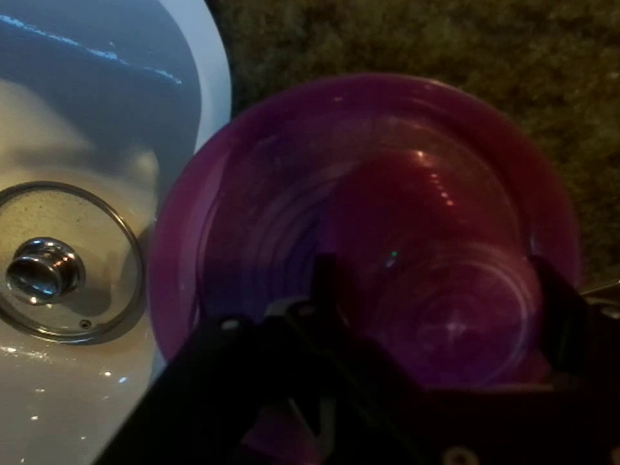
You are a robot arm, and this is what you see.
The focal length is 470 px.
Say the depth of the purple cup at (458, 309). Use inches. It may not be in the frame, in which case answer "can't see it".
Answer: 5.1
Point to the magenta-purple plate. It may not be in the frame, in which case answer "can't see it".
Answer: (368, 97)
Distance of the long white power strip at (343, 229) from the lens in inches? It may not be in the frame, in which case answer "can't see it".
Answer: can't see it
